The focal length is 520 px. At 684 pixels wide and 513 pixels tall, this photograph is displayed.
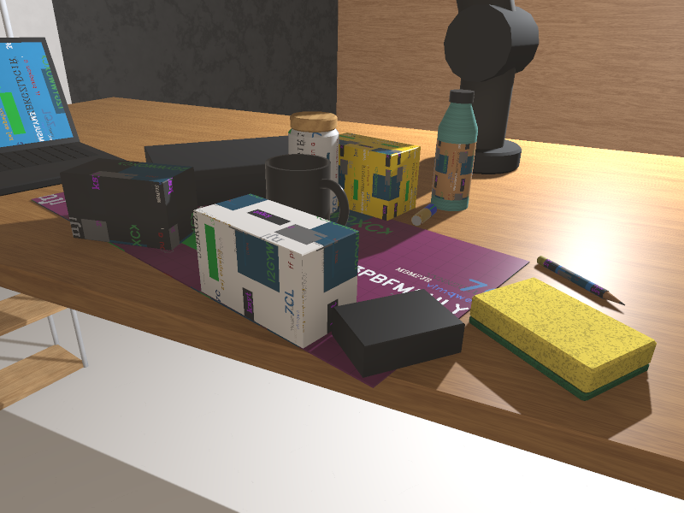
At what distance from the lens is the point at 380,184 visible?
2.063 ft

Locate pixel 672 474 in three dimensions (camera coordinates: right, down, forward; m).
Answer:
(0.196, 0.129, 0.307)

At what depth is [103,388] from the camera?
5.502 ft

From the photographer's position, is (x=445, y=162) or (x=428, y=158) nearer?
(x=445, y=162)

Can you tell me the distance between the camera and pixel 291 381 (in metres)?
1.728

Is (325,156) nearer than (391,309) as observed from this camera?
No

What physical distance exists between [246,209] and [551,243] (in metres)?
0.357

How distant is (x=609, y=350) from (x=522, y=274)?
0.553 ft

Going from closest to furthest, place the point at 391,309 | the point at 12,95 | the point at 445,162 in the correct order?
the point at 391,309
the point at 445,162
the point at 12,95

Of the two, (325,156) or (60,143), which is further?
(60,143)

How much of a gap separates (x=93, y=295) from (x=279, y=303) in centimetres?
19.2

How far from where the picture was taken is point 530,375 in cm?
37.3

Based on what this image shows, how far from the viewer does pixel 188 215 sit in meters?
0.574

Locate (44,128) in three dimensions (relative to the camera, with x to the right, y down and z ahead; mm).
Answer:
(-518, -222, 901)

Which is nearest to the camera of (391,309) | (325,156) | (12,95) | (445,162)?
(391,309)

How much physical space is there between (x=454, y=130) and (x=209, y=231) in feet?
1.158

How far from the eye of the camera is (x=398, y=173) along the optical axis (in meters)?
0.629

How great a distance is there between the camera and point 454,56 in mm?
809

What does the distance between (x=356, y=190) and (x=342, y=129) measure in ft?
1.741

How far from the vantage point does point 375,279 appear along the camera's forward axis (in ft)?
1.641

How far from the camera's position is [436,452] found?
146.2cm

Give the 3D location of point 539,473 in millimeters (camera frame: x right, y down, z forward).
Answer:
(533, 586, 1404)

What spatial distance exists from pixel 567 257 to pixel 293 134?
1.098ft
